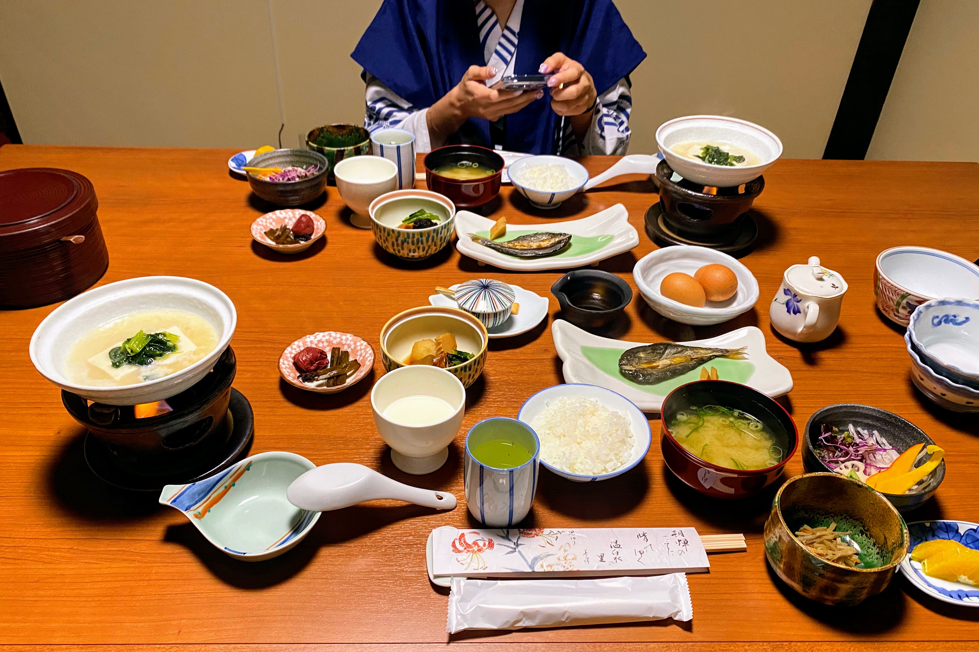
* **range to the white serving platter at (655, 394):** 730 mm.
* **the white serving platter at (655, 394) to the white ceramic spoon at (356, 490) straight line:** 304 mm.
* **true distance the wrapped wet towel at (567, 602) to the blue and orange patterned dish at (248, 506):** 261 mm.
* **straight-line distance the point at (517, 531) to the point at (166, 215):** 699 mm.
